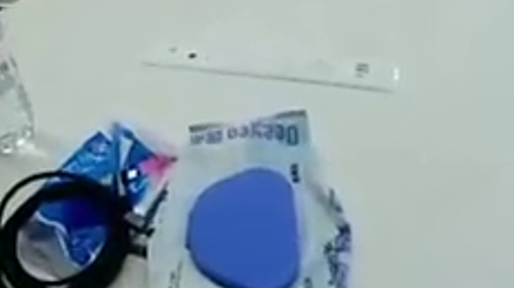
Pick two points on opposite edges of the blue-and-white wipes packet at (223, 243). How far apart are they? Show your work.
Real span ≈ 14.3 cm
Endpoints: (149, 243), (351, 243)
Span in pixels = 351 − 149 = 202 px
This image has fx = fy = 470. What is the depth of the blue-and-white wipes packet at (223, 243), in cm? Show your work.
Distance = focal length × real span / span in pixels = 470 × 14.3 / 202 = 33.3 cm
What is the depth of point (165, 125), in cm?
47.3
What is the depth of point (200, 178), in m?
0.378
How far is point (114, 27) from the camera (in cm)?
71.3
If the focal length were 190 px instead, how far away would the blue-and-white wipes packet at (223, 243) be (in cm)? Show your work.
Distance = focal length × real span / span in pixels = 190 × 14.3 / 202 = 13.5 cm
